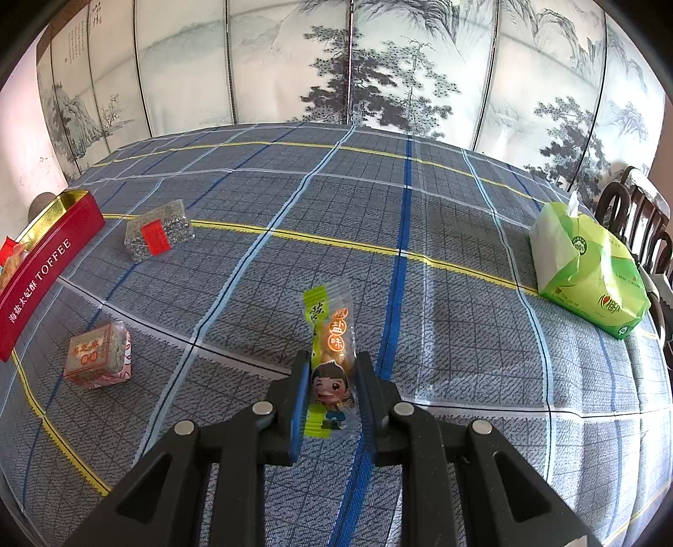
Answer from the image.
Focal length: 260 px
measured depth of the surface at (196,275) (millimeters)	167
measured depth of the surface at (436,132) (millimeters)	762
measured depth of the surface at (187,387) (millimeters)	115
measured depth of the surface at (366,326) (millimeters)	144
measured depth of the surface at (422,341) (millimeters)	137
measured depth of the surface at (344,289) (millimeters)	133
